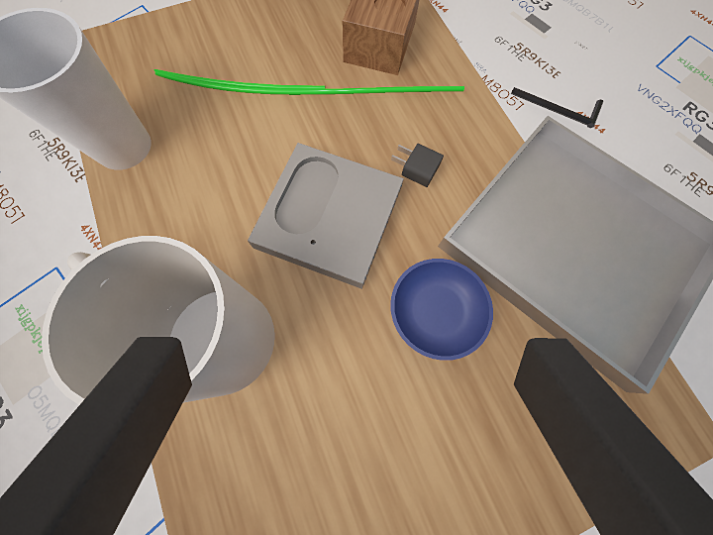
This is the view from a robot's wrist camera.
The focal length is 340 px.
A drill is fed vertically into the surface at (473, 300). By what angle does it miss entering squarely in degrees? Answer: 41
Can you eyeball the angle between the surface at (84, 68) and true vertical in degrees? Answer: 6
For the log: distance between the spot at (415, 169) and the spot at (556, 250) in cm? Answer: 14
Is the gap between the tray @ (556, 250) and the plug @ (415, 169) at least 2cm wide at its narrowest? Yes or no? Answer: yes
